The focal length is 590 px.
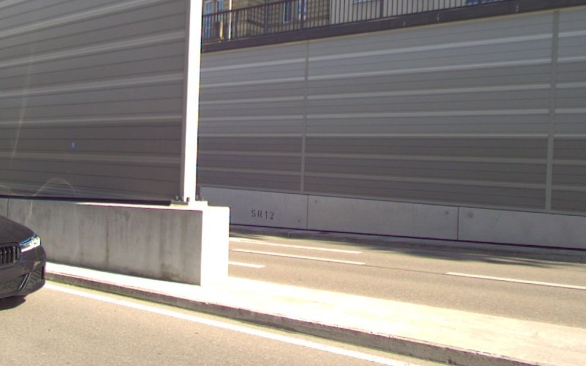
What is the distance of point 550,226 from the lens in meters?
12.8

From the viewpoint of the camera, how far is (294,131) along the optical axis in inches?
641

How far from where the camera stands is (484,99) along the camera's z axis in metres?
13.5

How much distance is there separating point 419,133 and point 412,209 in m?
1.75

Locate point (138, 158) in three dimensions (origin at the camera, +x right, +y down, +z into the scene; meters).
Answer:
(-1.98, -0.30, 7.40)

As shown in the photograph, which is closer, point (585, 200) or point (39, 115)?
point (39, 115)

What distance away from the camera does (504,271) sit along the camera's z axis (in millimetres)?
10263

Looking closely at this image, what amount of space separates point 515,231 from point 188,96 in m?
8.80

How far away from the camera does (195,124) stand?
6924 millimetres

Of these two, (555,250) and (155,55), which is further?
(555,250)

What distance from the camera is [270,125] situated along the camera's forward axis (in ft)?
54.3

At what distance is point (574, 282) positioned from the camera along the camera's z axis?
927 cm

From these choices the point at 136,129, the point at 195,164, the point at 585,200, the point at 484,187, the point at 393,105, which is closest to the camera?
the point at 195,164

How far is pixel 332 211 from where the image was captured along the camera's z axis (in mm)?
15586

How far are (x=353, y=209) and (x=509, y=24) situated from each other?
542 cm

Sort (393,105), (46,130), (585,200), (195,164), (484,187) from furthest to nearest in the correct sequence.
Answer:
1. (393,105)
2. (484,187)
3. (585,200)
4. (46,130)
5. (195,164)

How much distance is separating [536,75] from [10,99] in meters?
10.4

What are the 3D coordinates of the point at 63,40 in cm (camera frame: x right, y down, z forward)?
(-340, -205, 835)

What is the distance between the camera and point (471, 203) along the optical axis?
1366 centimetres

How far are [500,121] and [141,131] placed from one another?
8.70m

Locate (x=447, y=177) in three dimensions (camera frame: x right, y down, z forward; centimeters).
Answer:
(344, -14, 1397)

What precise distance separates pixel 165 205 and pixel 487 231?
849cm

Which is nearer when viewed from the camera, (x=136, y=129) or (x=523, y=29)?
(x=136, y=129)
